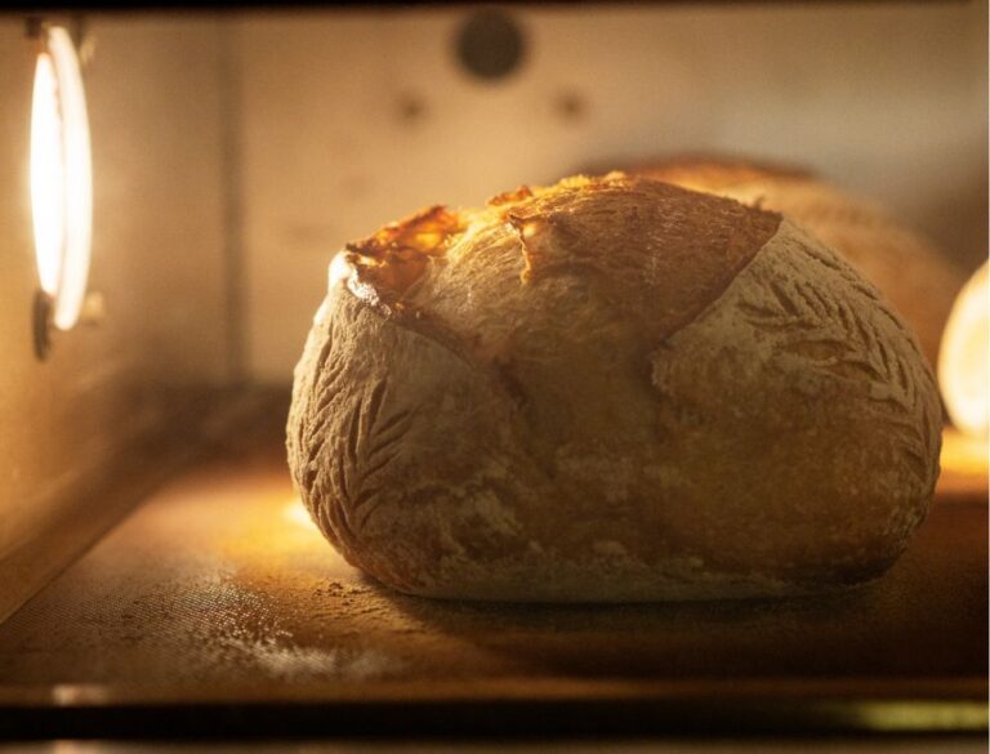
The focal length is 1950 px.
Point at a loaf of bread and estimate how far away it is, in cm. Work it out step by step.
Location: (612, 401)
Opposite edges: (298, 386), (937, 422)
Size in the image = √((937 - 298)² + (422 - 386)²) = 640 px
True size ≈ 19.9 cm
Distance = focal length × true size / size in the image = 1950 × 19.9 / 640 = 60.6 cm
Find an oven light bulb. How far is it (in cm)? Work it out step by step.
Location: (59, 178)
Opposite edges: (57, 26), (65, 328)
Size in the image = √((65 - 57)² + (328 - 26)²) = 302 px
True size ≈ 11.1 cm
Distance = focal length × true size / size in the image = 1950 × 11.1 / 302 = 71.7 cm
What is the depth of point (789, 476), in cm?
60.0
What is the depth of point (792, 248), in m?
0.629
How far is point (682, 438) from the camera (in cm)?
59.5
